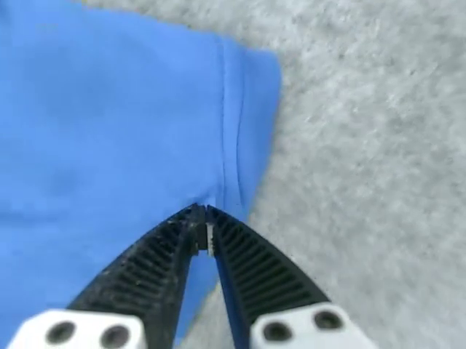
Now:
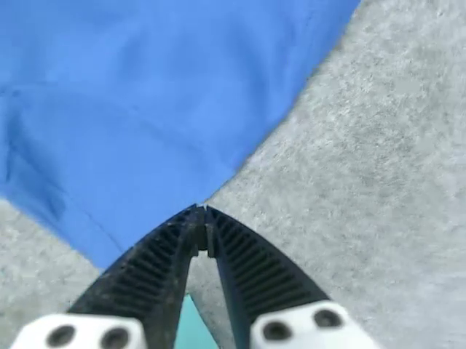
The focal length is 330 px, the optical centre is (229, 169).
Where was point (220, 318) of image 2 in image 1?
out of view
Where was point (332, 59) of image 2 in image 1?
[278, 164]
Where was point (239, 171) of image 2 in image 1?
[198, 320]
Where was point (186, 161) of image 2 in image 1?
hidden
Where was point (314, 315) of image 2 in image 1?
on the gripper
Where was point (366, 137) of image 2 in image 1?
[355, 240]
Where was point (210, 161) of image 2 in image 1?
hidden
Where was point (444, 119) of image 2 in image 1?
[459, 190]
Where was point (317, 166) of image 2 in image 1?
hidden
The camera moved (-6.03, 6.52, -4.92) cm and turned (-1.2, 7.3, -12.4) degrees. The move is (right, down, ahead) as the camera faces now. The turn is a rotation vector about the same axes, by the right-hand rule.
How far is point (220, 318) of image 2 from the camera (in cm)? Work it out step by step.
Same point in image 1: out of view, so can't triangulate
Depth by eye ≈ 25.5 cm
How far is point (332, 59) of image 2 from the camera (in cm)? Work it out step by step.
Same point in image 1: (278, 164)
Lens distortion: small
Corrected for the turn = (278, 164) rotated by (1.2, -7.3, 12.4) degrees = (237, 163)
Shift in y = 163 - 59 = 104 px
Pixels from centre = 163 - 169 = -6 px
Depth = (focal length × move down - pixels from centre × move ahead) / shift = (330 × 6.52 - (-6) × (-4.92)) / 104 = (2151.6 - 29.52) / 104 = 2122.08 / 104 = 20.4 cm
